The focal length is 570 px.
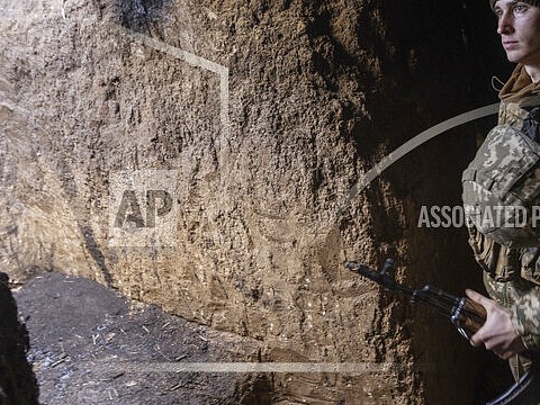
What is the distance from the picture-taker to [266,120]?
7.02 feet

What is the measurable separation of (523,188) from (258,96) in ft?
3.49

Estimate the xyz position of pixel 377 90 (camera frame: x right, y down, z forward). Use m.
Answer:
(0.39, -0.41, 2.04)

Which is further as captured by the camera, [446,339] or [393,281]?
[446,339]

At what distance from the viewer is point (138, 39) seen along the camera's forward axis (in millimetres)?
2356

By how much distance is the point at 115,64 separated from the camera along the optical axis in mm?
2476

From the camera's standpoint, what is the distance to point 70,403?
233cm

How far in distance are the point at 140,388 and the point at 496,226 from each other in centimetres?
158

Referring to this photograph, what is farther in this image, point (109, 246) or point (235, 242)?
point (109, 246)

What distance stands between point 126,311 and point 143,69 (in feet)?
3.74

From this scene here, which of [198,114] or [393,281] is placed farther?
[198,114]

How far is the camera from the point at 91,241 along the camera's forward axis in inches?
115

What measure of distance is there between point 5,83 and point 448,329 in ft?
7.67

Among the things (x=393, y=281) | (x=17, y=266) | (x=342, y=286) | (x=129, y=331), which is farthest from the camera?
(x=17, y=266)

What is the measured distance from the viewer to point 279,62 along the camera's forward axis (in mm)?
2044

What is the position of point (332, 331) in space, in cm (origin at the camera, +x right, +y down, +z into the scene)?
(26, 52, 231)

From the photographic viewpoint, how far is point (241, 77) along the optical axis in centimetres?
214

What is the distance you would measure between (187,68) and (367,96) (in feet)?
2.36

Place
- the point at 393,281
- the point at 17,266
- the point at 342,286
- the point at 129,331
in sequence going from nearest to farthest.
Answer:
1. the point at 393,281
2. the point at 342,286
3. the point at 129,331
4. the point at 17,266

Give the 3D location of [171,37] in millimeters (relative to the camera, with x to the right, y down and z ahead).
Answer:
(-368, -634, 2264)

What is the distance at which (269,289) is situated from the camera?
7.87 feet

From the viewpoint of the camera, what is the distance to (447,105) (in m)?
2.39

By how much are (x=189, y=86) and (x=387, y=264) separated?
3.52 ft
